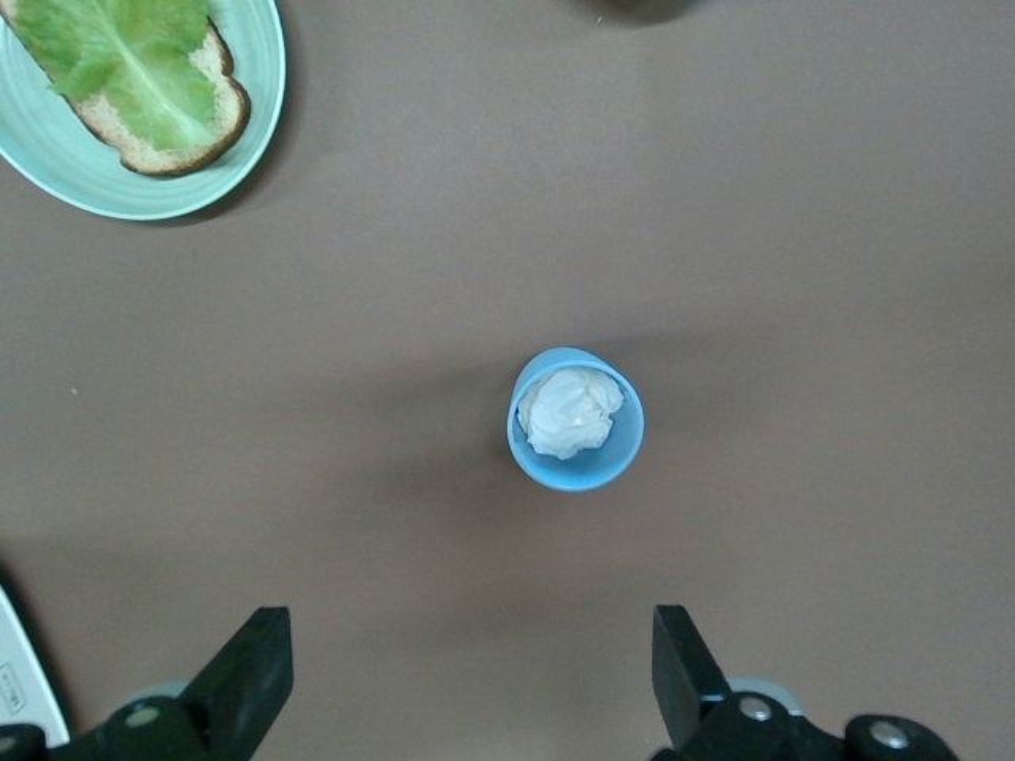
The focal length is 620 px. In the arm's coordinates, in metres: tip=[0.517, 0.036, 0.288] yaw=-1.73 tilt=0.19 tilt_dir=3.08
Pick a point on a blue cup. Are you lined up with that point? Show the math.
Blue cup: at (590, 468)
Spot straight below the gripper: (490, 364)
Gap right in the picture: about 0.063 m
Gap up in the picture: about -0.049 m
Picture right, in the arm's axes = (cos(yaw), sin(yaw)) = (cos(-1.73), sin(-1.73)) = (-0.159, -0.987)
Picture up, in the arm's axes = (-sin(yaw), cos(yaw)) = (0.987, -0.159)
Move = gap right * picture right + gap up * picture up = 0.063 * (-0.159, -0.987) + (-0.049) * (0.987, -0.159) = (-0.058, -0.054) m
Goal = tip + move = (0.517, 0.036) + (-0.058, -0.054) = (0.459, -0.018) m
Length of the move = sqrt((-0.058)^2 + (-0.054)^2) = 0.079 m
Lined up (within 0.02 m)? 0.079 >= 0.02, so no
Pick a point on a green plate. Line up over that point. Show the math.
Green plate: at (48, 143)
Spot straight below the gripper: (490, 364)
Gap right in the picture: about -0.278 m
Gap up in the picture: about 0.155 m
Picture right, in the arm's axes = (cos(yaw), sin(yaw)) = (cos(-1.73), sin(-1.73)) = (-0.159, -0.987)
Picture up, in the arm's axes = (-sin(yaw), cos(yaw)) = (0.987, -0.159)
Move = gap right * picture right + gap up * picture up = -0.278 * (-0.159, -0.987) + 0.155 * (0.987, -0.159) = (0.197, 0.250) m
Goal = tip + move = (0.517, 0.036) + (0.197, 0.250) = (0.714, 0.286) m
Length of the move = sqrt(0.197^2 + 0.250^2) = 0.318 m
Lined up before the move (within 0.02 m)? 0.318 >= 0.02, so no
